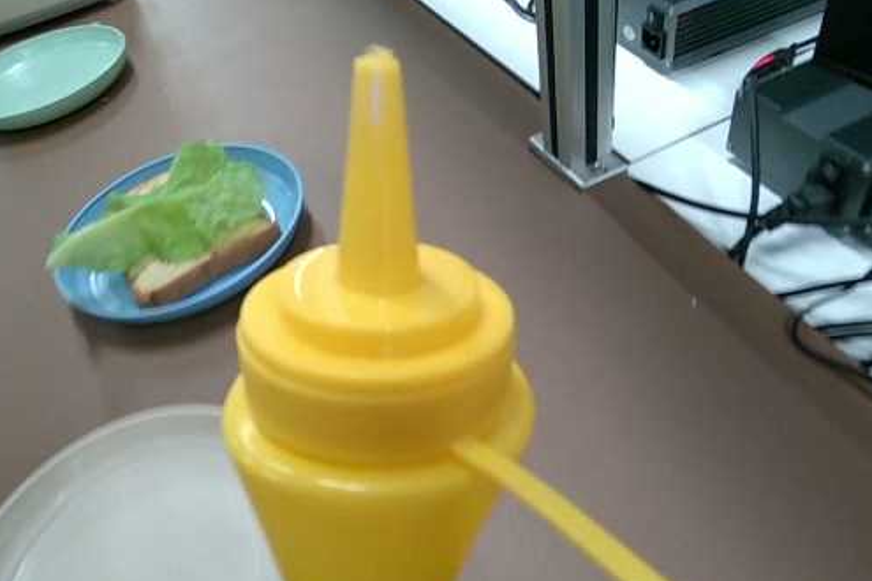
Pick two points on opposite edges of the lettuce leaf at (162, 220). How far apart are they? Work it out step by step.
Real size ~ 14.3 cm
Edges: (91, 268), (248, 163)
Size in the image = sqrt((248 - 91)**2 + (268 - 163)**2) = 189 px
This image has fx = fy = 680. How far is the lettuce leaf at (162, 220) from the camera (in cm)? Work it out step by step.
Distance from the camera = focal length * real size / size in the image = 680 * 14.3 / 189 = 51.4 cm
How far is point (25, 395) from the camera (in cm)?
47.0
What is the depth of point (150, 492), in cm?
39.3
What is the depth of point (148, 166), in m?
0.57
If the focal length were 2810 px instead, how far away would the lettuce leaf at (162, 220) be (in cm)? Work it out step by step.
Distance from the camera = focal length * real size / size in the image = 2810 * 14.3 / 189 = 212.6 cm
